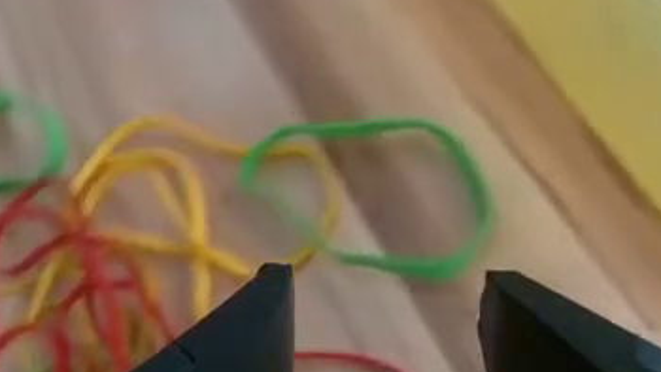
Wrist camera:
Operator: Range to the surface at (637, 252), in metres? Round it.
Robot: 0.15 m
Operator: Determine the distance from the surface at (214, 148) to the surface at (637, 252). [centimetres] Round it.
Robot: 12 cm
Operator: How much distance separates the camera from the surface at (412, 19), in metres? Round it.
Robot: 0.19 m
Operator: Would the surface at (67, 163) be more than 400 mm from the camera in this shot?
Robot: no
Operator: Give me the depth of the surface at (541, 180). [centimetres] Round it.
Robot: 16 cm
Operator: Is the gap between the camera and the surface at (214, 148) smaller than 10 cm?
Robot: no
